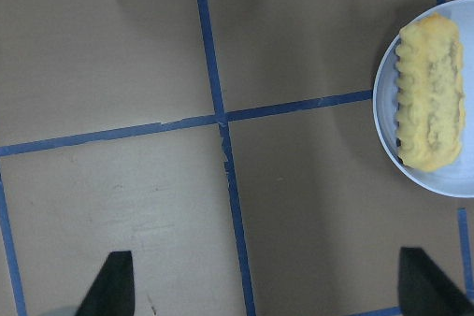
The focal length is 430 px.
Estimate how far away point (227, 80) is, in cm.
44.7
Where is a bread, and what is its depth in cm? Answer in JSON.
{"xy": [431, 115], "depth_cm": 40.4}
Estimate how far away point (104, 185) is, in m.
0.453
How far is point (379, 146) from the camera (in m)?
0.459
